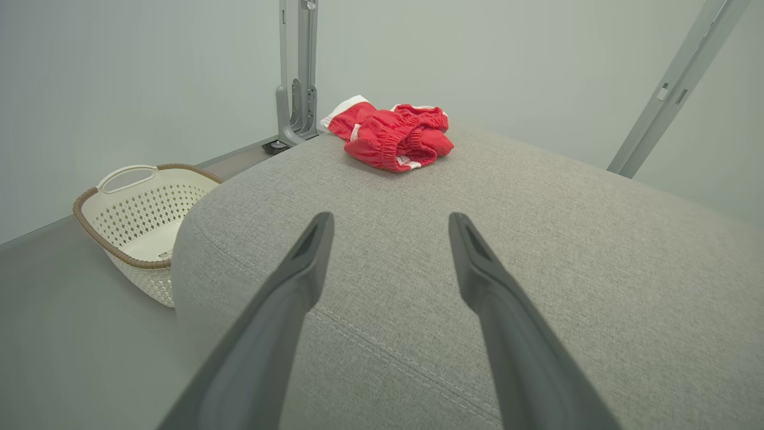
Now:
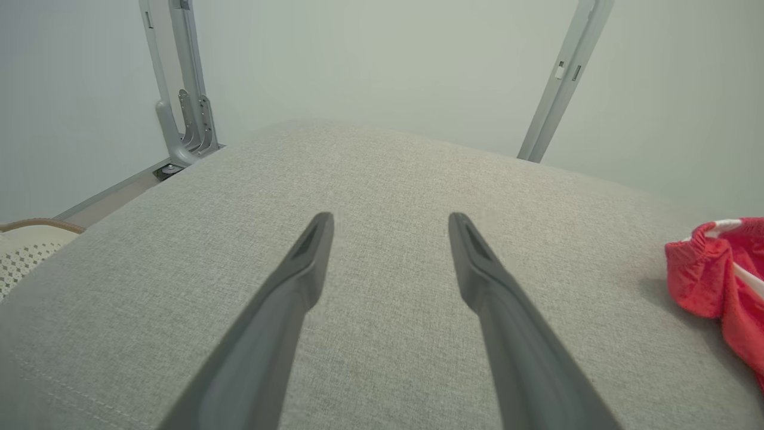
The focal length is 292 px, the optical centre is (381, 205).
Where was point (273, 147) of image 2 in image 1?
hidden
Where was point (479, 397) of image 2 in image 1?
[557, 334]
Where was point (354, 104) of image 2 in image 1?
[443, 105]
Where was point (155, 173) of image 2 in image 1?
[264, 147]
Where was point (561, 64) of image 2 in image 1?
[665, 86]
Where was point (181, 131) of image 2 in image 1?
[290, 114]
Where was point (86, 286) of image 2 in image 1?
[264, 202]
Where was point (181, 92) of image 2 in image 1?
[295, 81]
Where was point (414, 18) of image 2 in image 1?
[517, 29]
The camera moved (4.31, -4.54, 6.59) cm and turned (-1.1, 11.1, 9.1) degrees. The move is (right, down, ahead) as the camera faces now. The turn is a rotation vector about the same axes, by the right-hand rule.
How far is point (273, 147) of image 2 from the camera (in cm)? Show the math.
Same point in image 1: hidden, so can't triangulate
Estimated depth ≈ 41.2 cm
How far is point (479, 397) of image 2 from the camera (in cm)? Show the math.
Same point in image 1: (557, 334)
Lens distortion: small
With the camera's turn undone = (557, 334) rotated by (1.1, -11.1, -9.1) degrees = (502, 293)
Disparity in y = 293 − 397 = -104 px
Pixels from centre = 293 − 205 = 88 px
Depth = (focal length × move down − pixels from centre × move ahead) / disparity = (292 × (-4.54) − 88 × 6.59) / (-104) = (-1325.68 − 579.92) / (-104) = -1905.6 / (-104) = 18.3 cm
